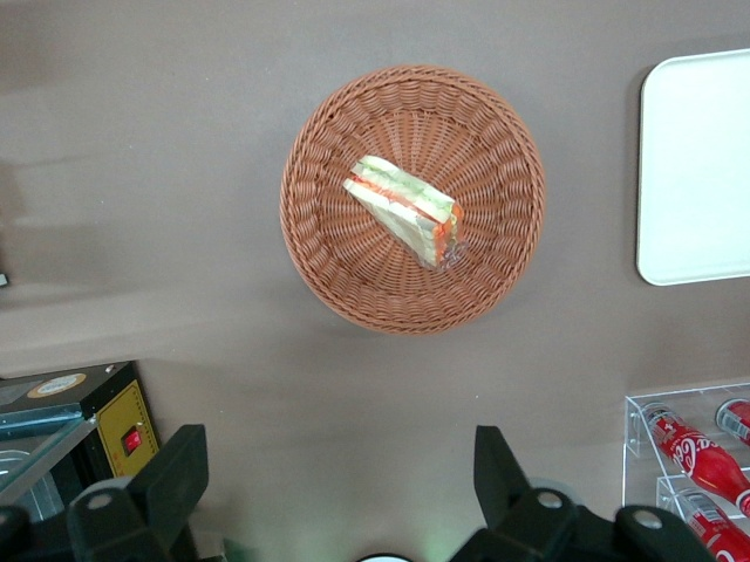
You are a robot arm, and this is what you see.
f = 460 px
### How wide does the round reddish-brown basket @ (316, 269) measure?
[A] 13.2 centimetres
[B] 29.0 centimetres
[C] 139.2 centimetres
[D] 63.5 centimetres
B

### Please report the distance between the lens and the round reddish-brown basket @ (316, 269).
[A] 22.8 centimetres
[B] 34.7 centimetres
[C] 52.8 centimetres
C

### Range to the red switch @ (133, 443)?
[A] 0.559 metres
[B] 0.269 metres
A

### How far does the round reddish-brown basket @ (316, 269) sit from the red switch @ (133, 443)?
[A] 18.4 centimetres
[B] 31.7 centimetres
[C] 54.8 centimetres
B

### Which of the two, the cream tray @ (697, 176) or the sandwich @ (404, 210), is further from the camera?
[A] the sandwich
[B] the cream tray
B

